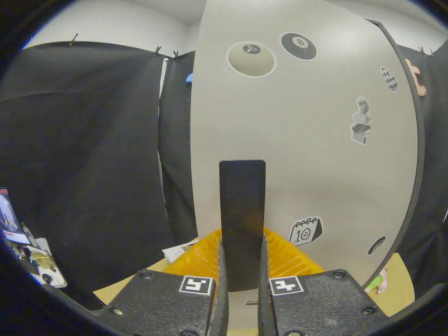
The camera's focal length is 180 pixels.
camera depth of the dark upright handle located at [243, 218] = 12.8cm
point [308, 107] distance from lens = 16.6cm
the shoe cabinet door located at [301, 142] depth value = 17.2cm
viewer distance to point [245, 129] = 16.7cm
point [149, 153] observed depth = 104.9cm
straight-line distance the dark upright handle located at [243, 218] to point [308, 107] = 14.9cm
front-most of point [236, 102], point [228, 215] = point [228, 215]
